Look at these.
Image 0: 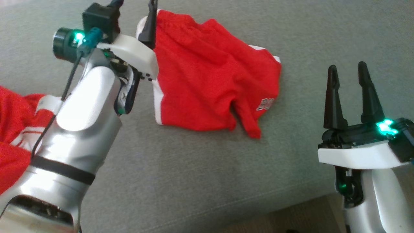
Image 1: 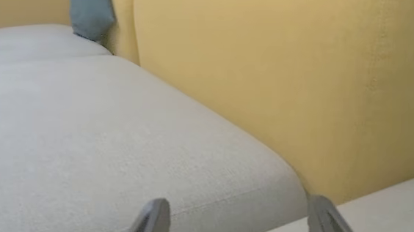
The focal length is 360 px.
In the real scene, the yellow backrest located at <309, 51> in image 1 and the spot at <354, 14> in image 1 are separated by 90mm, point to point.
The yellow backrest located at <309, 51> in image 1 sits 574mm from the camera.
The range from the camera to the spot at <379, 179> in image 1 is 558mm.
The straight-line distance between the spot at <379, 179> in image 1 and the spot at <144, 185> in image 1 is 372mm.
